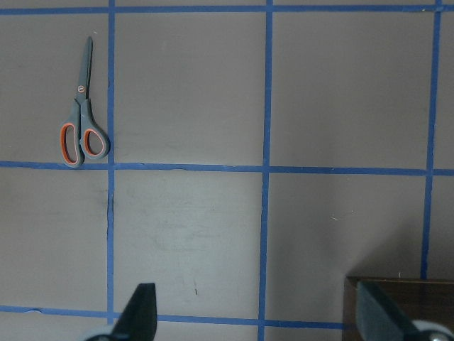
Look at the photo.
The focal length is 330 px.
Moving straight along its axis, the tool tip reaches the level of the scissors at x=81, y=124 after 36.2 cm.
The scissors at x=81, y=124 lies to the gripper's left.
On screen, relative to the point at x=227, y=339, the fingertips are higher.
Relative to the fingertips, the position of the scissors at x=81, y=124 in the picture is higher.
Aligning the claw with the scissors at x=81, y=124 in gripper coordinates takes 24.2 cm left and 9.3 cm up.
